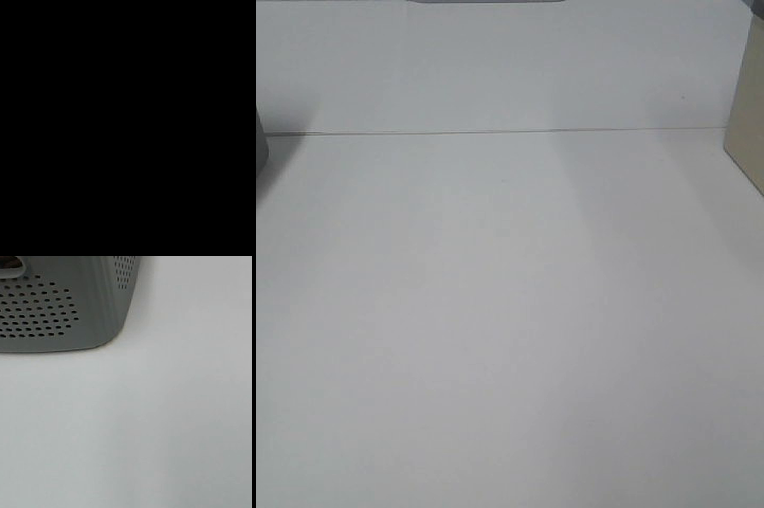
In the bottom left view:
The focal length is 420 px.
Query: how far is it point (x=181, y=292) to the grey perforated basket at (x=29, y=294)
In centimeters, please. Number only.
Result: 19.4
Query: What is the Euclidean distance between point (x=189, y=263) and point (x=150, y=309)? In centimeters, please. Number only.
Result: 9.1
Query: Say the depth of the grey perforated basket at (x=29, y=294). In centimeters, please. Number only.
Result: 38.2
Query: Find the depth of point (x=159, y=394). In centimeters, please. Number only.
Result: 42.2
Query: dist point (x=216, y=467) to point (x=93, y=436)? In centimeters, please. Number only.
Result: 11.5
